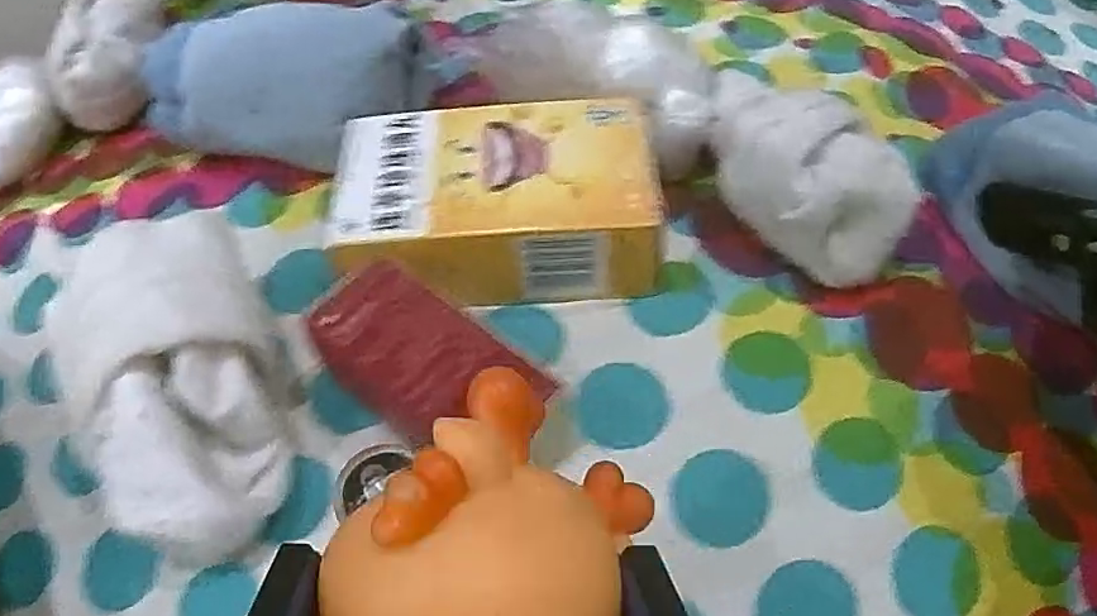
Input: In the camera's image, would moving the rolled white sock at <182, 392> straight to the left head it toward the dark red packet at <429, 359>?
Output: No.
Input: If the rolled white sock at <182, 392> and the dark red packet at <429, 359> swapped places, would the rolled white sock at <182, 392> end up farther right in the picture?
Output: Yes.
